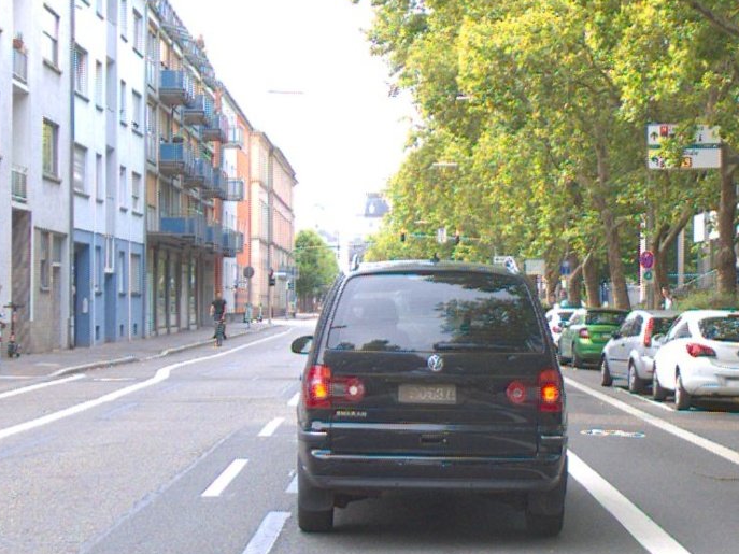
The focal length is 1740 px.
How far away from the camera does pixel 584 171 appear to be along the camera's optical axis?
7057cm

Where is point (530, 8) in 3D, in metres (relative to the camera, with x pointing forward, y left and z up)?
(48.55, -4.51, 7.17)

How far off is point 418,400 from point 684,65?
27834 mm

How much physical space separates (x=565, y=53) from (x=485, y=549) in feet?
126

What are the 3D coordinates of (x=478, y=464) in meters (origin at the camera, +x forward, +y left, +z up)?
(10.28, -0.65, -1.06)

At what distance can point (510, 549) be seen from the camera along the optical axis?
10.7 m

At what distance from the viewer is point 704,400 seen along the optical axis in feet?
93.1

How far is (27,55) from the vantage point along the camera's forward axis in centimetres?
4448

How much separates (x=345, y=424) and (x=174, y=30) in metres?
62.1

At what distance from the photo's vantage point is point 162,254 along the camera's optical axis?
6977 centimetres

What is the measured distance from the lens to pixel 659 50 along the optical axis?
39713mm

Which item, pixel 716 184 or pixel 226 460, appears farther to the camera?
pixel 716 184

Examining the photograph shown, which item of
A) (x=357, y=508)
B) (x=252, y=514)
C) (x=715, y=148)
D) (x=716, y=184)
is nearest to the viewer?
(x=357, y=508)

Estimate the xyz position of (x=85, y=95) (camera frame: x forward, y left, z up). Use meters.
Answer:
(53.13, 8.58, 5.24)

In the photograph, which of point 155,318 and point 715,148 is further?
point 155,318

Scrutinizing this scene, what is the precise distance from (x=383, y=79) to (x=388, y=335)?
59980mm

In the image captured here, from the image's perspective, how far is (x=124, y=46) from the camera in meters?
59.8

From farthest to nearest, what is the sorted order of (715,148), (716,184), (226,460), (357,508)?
1. (716,184)
2. (715,148)
3. (226,460)
4. (357,508)

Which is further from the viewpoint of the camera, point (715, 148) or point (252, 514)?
point (715, 148)

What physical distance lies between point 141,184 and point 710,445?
47.1 metres

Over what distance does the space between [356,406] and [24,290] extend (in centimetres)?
3527

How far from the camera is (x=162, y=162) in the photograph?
69.5 meters

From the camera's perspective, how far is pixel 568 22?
4245 centimetres
